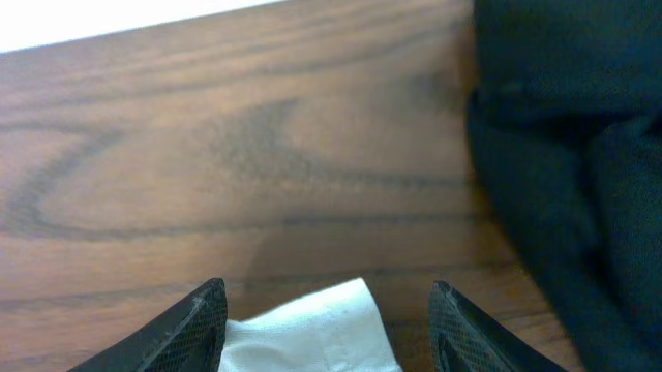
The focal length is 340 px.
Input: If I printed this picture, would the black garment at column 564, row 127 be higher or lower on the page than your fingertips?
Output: higher
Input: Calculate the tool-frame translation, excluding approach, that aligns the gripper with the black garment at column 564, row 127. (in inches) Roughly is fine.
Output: 3 inches to the right; 2 inches up
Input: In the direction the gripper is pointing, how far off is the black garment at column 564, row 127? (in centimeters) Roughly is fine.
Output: approx. 3 centimeters
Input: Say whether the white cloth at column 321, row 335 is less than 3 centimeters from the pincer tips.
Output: yes
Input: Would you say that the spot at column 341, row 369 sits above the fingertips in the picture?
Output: no
